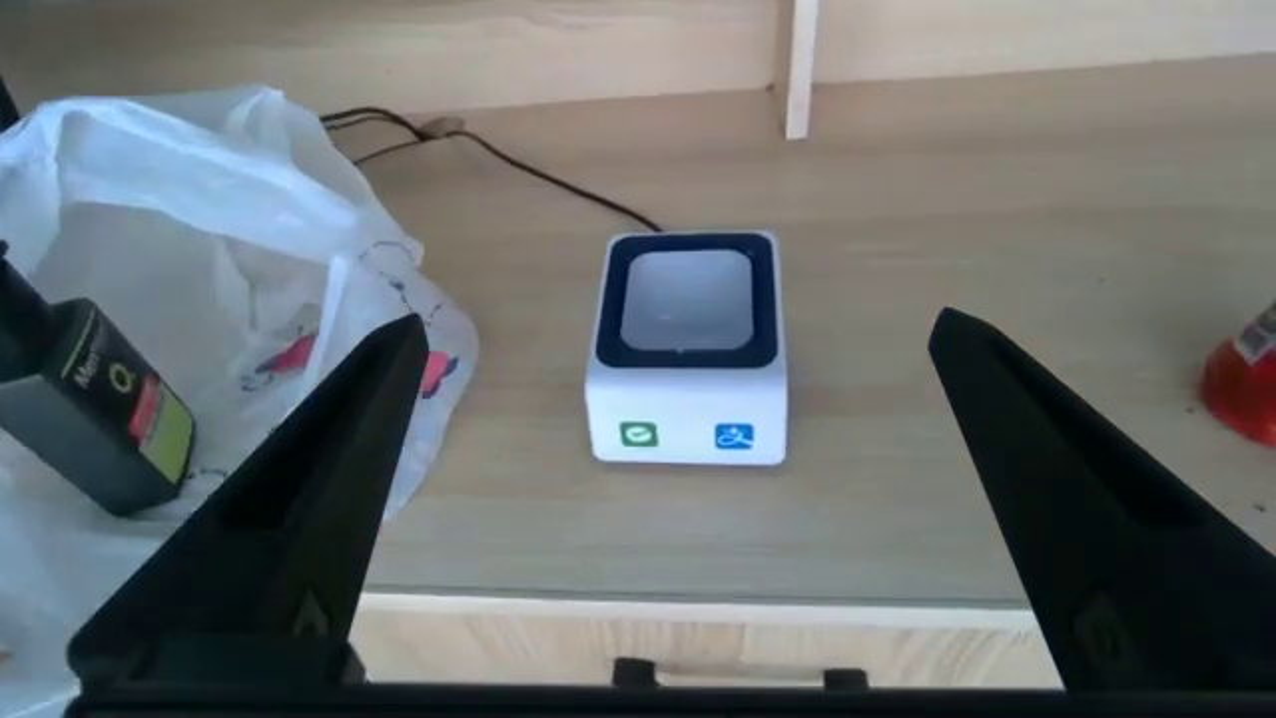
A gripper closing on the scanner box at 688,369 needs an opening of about 9 cm.
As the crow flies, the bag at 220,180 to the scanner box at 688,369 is 30 cm.
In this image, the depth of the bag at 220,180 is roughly 38 cm.
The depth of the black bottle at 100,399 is 31 cm.
